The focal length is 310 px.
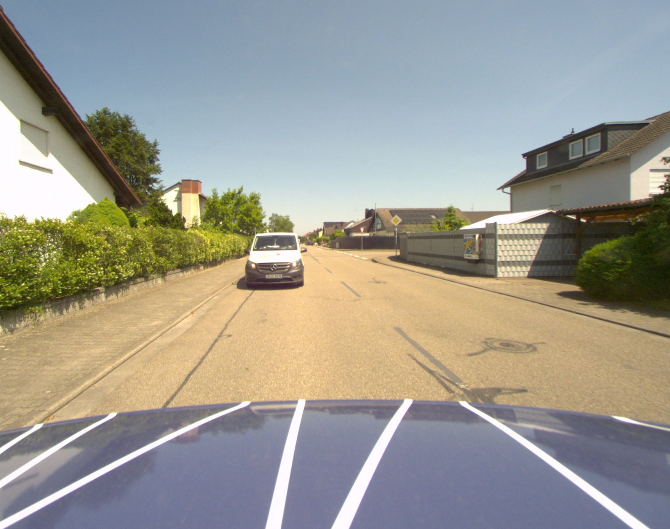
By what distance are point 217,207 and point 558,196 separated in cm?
2602

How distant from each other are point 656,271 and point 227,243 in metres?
18.6

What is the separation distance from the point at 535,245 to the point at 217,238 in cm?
1489

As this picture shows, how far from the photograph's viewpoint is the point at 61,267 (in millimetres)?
5836

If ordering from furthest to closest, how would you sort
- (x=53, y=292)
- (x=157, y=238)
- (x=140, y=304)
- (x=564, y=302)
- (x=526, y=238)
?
(x=526, y=238), (x=157, y=238), (x=564, y=302), (x=140, y=304), (x=53, y=292)

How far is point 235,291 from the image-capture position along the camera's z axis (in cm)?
1027

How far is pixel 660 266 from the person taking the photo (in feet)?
24.5

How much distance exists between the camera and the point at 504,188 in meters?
26.6

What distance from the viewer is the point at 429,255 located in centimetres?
1845

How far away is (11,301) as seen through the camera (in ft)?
14.3

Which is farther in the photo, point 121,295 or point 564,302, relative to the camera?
point 564,302

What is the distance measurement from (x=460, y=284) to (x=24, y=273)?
12.1 m

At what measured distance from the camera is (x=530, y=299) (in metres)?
9.26

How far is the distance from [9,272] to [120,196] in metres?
10.8

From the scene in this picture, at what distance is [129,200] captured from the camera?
14.2 meters

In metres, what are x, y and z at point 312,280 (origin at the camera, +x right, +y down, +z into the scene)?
(-1.04, 0.62, 12.87)

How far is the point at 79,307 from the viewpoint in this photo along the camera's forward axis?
6163 millimetres

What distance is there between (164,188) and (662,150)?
38555 millimetres

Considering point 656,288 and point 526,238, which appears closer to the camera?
point 656,288

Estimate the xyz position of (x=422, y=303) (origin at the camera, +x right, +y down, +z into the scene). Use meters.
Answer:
(2.18, 0.99, 8.56)

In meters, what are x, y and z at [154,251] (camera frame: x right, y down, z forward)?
(-6.24, -0.45, 10.16)

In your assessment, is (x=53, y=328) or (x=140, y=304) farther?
(x=140, y=304)

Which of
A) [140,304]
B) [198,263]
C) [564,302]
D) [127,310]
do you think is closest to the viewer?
[127,310]
